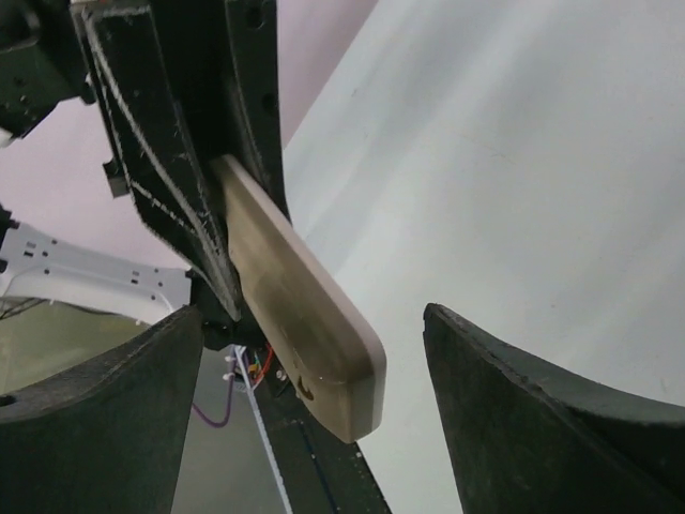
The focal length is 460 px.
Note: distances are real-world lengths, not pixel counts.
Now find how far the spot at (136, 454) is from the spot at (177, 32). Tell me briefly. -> 15.1 centimeters or so.
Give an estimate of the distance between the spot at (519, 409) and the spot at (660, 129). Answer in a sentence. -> My estimate is 36.6 centimeters.
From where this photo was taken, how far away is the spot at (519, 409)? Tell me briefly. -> Approximately 8.2 centimeters.
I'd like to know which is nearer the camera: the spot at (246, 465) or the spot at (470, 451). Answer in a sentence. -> The spot at (470, 451) is nearer.
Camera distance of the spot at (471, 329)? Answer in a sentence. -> The spot at (471, 329) sits about 11.8 centimeters away.
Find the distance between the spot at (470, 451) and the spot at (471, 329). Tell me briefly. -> Best guess: 2.9 centimeters.
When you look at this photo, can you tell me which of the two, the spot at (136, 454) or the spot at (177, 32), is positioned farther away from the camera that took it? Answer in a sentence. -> The spot at (177, 32), it's more distant.
